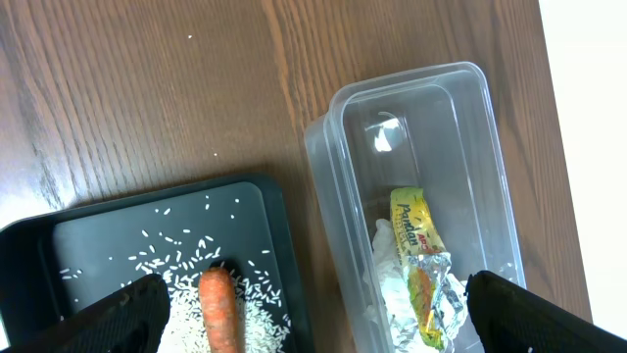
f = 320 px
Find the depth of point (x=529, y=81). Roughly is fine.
The camera's distance to point (x=529, y=81) comes out to 40 cm.
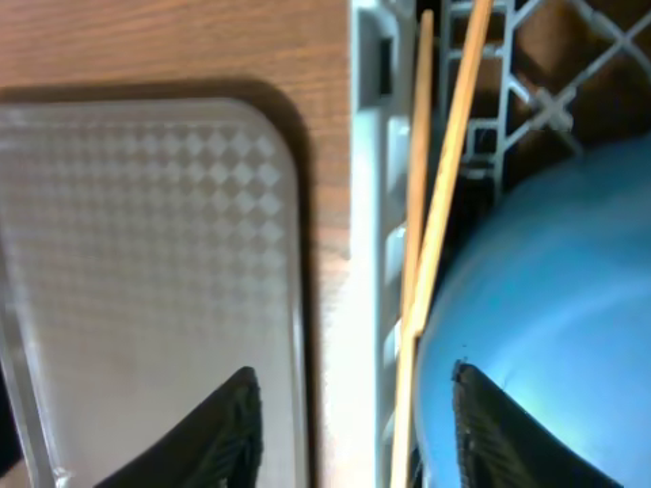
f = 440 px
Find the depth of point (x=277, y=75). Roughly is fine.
The camera's distance to point (x=277, y=75) comes out to 25 cm.
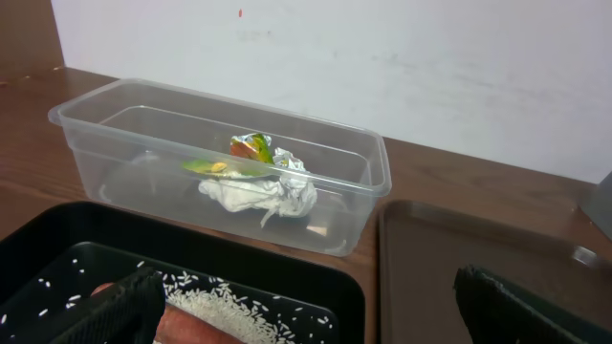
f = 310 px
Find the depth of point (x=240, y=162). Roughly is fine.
The camera's distance to point (x=240, y=162) comes out to 27 cm.
